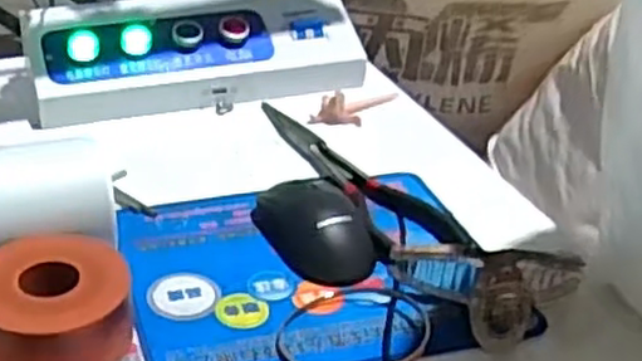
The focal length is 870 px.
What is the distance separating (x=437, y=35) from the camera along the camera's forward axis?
112.5cm

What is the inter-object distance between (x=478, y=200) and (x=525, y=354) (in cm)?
18.9

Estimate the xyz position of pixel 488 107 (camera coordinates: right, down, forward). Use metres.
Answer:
(0.211, -0.092, 1.190)

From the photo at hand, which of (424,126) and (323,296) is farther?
(424,126)

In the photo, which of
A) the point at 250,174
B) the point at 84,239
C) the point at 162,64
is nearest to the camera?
the point at 84,239

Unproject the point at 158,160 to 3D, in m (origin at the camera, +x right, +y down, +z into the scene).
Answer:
(-0.138, -0.018, 0.735)

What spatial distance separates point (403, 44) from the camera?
1125mm

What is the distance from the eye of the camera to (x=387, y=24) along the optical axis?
1106 millimetres

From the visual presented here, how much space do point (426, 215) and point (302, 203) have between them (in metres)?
0.112

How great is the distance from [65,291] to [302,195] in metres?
0.194

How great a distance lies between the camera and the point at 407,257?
1.896ft

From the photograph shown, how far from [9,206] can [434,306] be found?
0.285m

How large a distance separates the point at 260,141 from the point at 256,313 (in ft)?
0.794

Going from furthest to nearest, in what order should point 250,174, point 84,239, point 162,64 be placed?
point 162,64 > point 250,174 > point 84,239

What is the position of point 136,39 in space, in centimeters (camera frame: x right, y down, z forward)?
(-17.2, -13.1, 80.3)

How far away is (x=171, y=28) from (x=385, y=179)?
0.859 feet

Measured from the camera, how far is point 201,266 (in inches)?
23.74

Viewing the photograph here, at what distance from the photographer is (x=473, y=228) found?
0.687m

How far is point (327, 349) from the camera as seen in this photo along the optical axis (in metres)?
0.545

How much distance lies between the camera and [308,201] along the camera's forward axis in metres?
0.626

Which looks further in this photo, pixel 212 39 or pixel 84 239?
pixel 212 39

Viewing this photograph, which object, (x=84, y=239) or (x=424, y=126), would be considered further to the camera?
(x=424, y=126)

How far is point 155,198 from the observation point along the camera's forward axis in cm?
68.6
